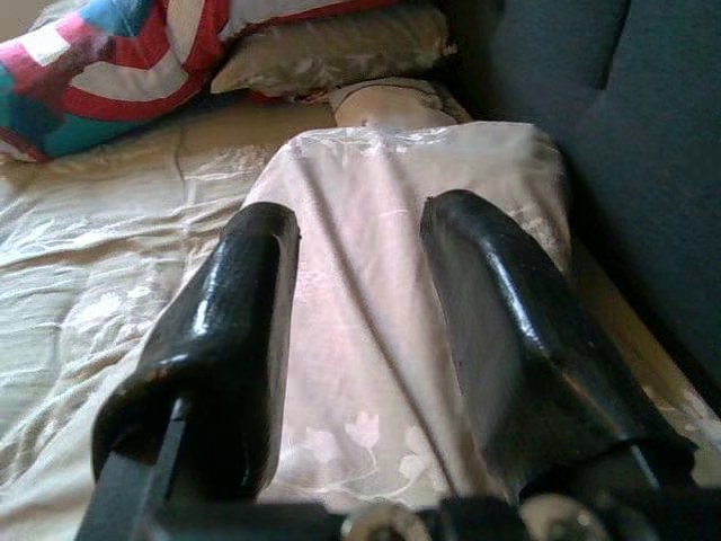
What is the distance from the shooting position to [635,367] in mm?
423

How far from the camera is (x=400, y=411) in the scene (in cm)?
28.3

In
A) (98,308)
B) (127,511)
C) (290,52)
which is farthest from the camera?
(290,52)

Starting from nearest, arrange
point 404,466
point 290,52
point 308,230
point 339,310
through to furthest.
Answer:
point 404,466, point 339,310, point 308,230, point 290,52

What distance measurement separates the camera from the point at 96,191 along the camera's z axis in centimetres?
75.7

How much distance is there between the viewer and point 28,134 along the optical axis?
2.543 ft

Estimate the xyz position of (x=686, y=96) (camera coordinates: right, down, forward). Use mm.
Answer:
(244, -129, 340)

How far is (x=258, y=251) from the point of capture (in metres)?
0.071

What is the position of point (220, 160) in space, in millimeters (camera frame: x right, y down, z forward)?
(-243, -180, 764)

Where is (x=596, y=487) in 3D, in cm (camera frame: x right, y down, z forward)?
(3.5, 3.3, 6.7)

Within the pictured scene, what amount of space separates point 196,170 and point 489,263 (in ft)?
2.515

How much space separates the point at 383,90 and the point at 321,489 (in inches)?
25.47

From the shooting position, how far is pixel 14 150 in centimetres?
79.7

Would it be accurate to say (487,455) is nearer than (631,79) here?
Yes

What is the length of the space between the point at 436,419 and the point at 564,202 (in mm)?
270

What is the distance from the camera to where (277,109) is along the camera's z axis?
835 mm

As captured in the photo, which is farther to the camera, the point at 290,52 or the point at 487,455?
the point at 290,52

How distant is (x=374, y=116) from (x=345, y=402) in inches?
20.15

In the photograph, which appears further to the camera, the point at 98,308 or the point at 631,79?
the point at 98,308

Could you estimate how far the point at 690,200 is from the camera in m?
0.358

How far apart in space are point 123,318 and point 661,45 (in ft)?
2.029

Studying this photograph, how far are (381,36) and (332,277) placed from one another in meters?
0.558

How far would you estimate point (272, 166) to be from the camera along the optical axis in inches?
22.17
